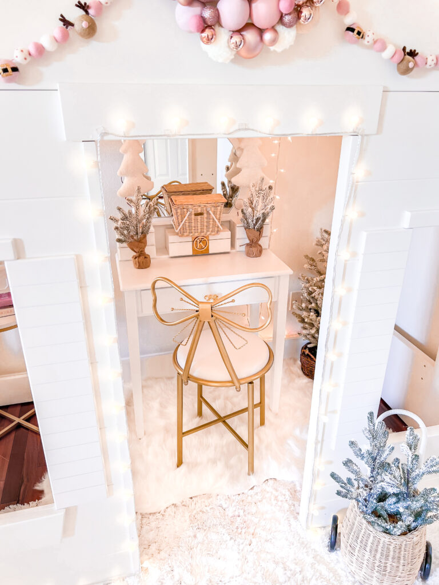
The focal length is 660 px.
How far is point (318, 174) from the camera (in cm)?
311.6
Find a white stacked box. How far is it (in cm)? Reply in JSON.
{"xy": [187, 243], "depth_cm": 283.4}
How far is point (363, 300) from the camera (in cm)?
220.0
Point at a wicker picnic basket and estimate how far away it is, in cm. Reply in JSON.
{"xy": [197, 214], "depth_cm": 273.9}
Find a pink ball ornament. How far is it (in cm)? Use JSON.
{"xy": [251, 41], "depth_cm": 178.4}
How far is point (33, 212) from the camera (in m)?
1.87
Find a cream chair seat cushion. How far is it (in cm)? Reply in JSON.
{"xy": [214, 360], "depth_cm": 261.2}
